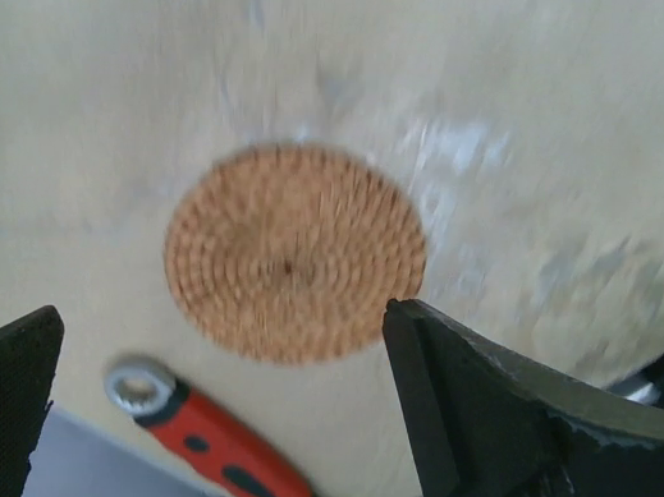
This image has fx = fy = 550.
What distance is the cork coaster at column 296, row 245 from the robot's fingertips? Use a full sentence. From the end effector fingertips to the cork coaster at column 296, row 245 it is 8.3 centimeters.
